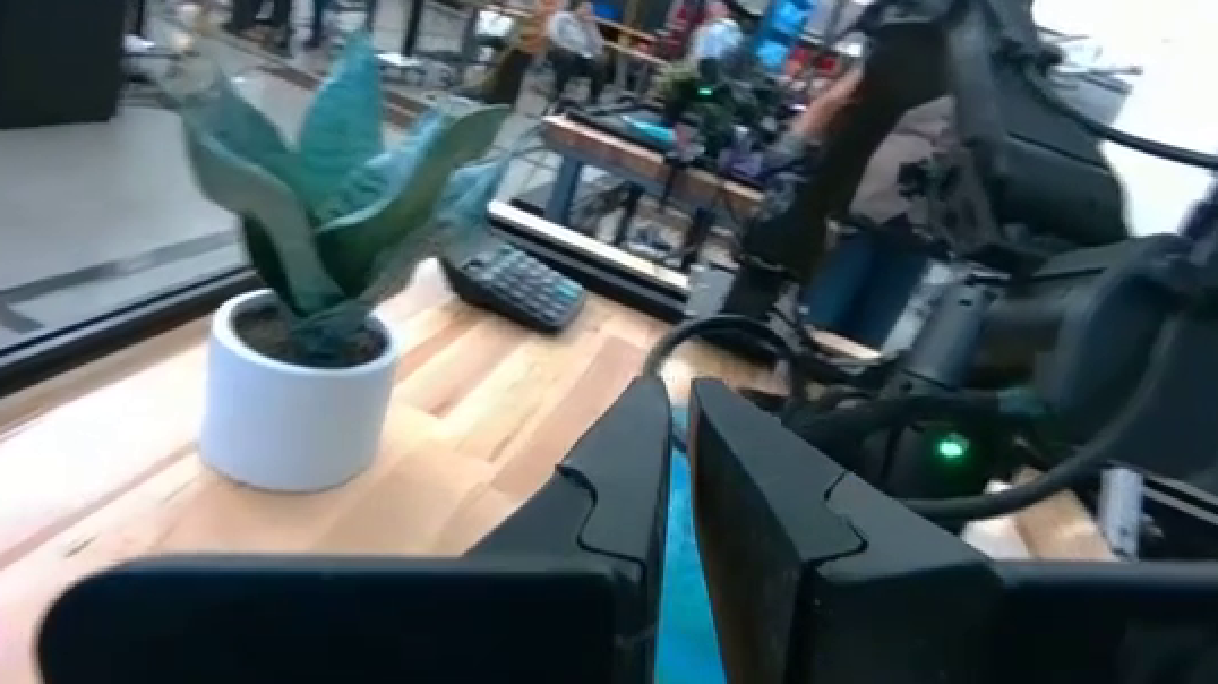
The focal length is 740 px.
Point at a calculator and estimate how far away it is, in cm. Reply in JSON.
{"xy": [505, 281], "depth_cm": 70.1}
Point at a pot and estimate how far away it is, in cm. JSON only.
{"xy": [293, 415], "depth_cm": 37.0}
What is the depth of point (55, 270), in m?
1.944
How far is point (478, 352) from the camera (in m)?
0.602
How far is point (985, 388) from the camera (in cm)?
34.6
